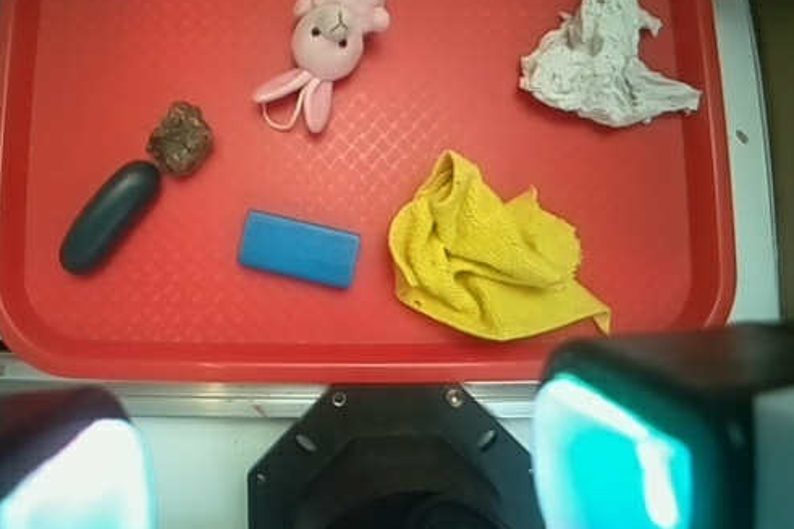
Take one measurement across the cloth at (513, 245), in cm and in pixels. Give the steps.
Physical size: about 7.7 cm
Edge pixels: (472, 336), (536, 196)
Size in the image = sqrt((536 - 472)^2 + (336 - 196)^2) = 154 px
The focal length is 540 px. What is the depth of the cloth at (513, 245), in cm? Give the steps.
Depth = focal length * physical size / size in the image = 540 * 7.7 / 154 = 27.0 cm
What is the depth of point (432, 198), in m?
0.256
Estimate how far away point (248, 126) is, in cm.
28.7
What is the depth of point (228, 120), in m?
0.287
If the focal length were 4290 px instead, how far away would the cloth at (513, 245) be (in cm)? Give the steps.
Depth = focal length * physical size / size in the image = 4290 * 7.7 / 154 = 214.5 cm
